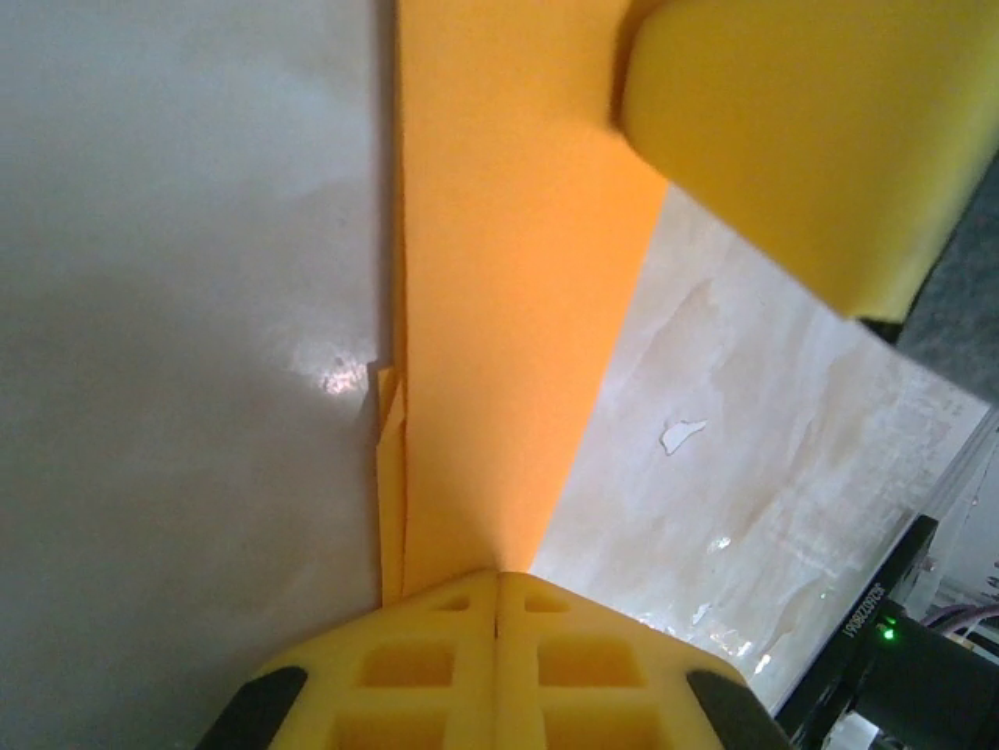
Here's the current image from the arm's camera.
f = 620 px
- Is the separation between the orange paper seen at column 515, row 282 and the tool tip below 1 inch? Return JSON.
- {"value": false}
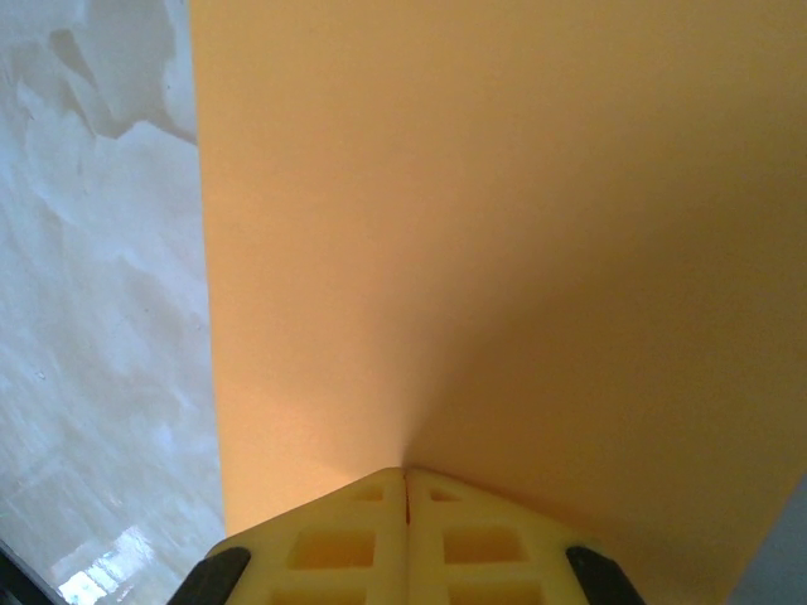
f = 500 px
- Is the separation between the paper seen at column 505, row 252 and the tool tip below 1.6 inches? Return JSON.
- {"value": false}
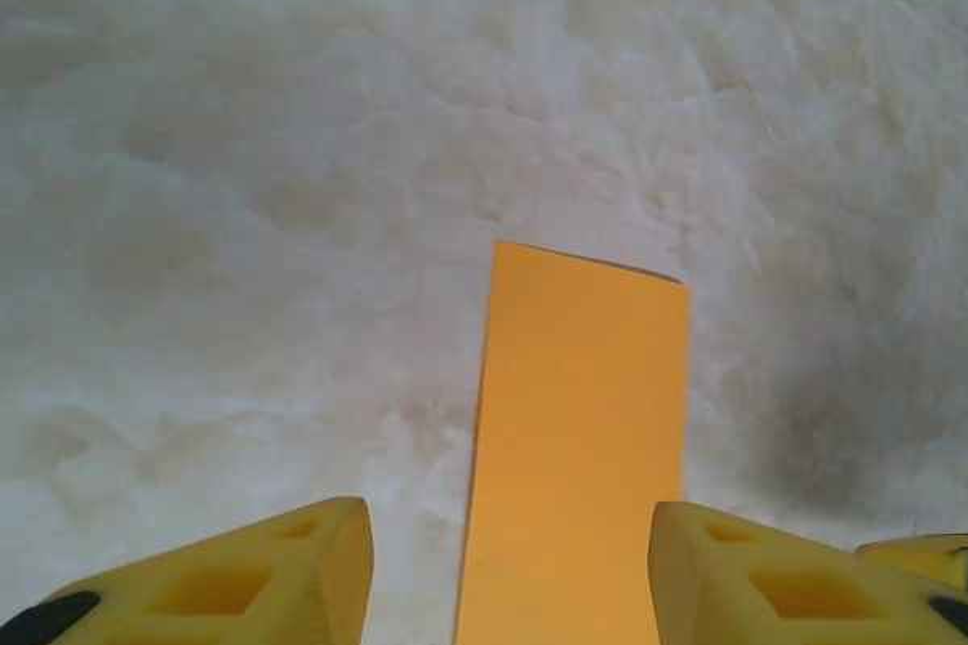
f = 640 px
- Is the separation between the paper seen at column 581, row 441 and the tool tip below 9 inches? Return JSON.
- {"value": true}
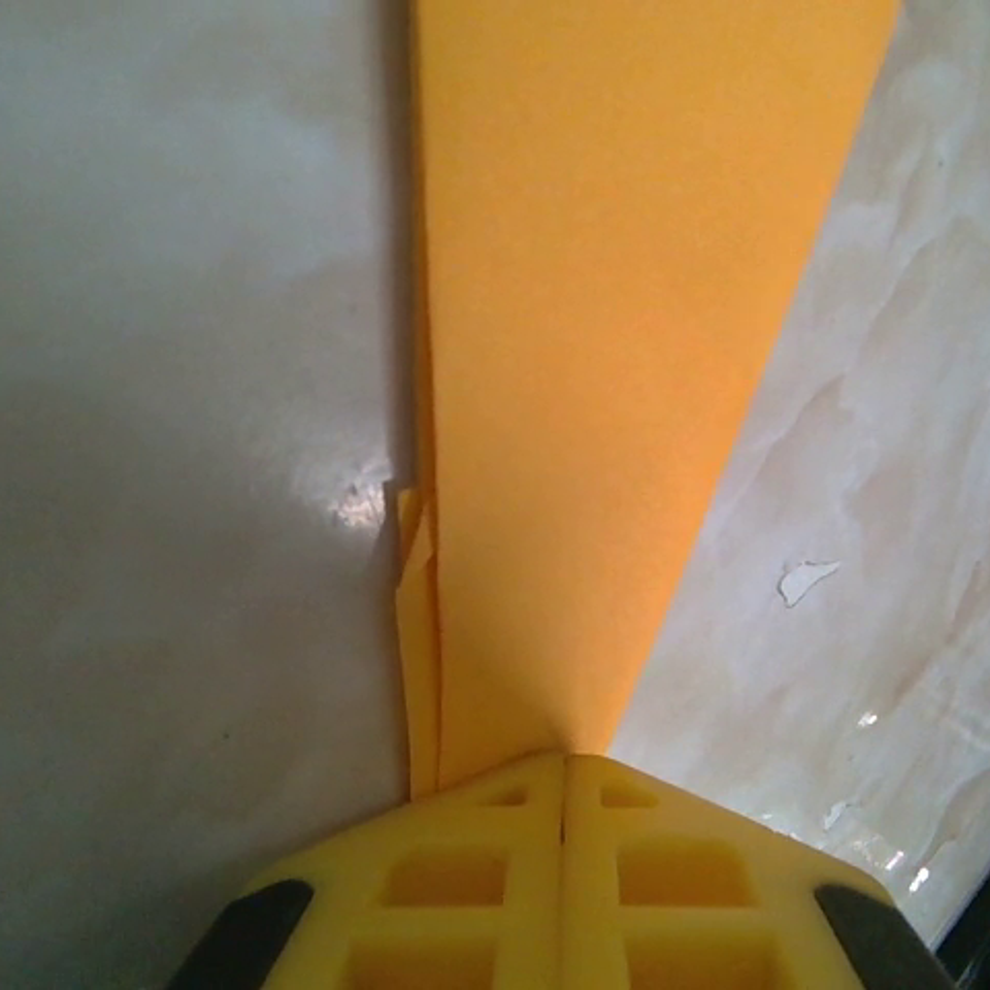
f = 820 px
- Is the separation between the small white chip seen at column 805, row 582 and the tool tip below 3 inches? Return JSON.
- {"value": true}
